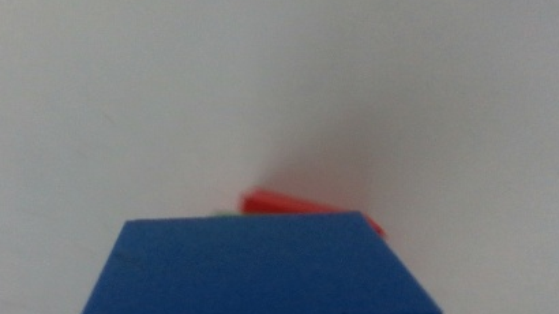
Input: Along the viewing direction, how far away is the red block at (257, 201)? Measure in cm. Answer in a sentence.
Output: The distance between the lens and the red block at (257, 201) is 25.1 cm.
